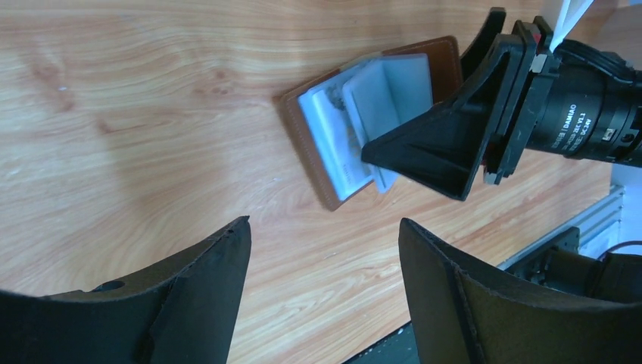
The camera sees the card holder @ 440,48 at a depth of twenty-three centimetres.
The off-center distance of the card holder @ 440,48 from the gripper centerline is eight centimetres to the right.
